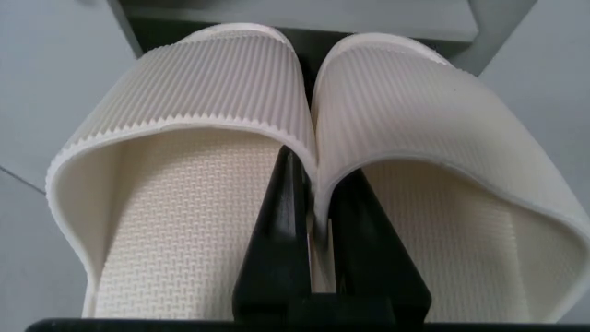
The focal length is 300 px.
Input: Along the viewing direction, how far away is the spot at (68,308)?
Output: 64.8 cm
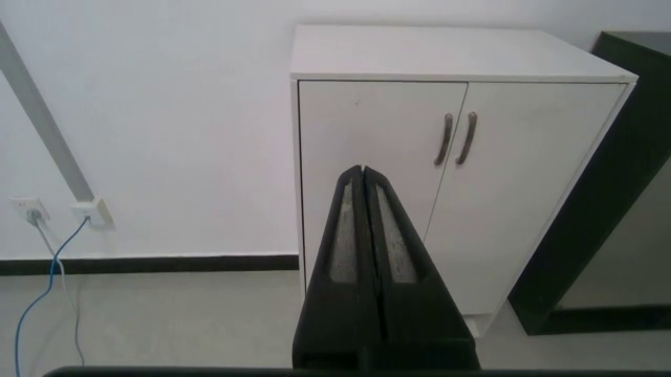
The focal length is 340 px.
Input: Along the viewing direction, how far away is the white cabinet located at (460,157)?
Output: 51.8 cm
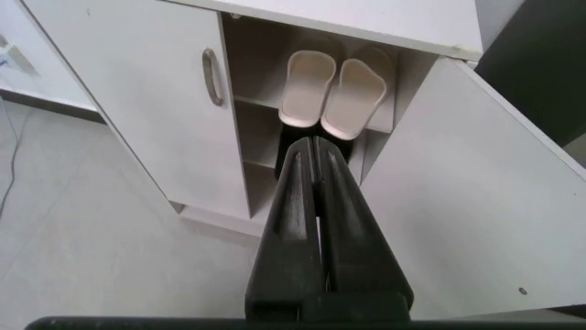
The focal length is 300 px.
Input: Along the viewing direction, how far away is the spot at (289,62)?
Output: 55.5 cm
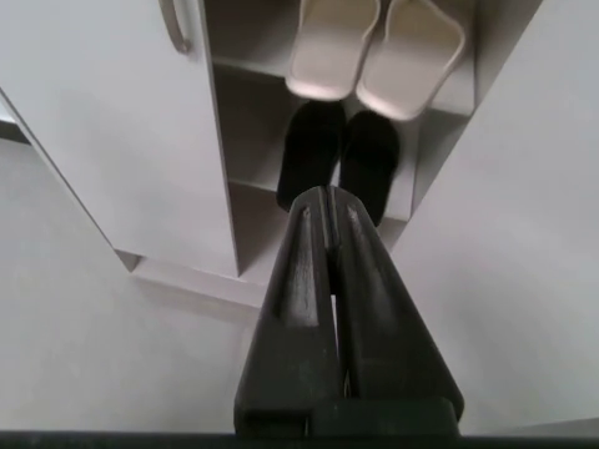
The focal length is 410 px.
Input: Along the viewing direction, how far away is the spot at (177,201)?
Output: 66.6 cm
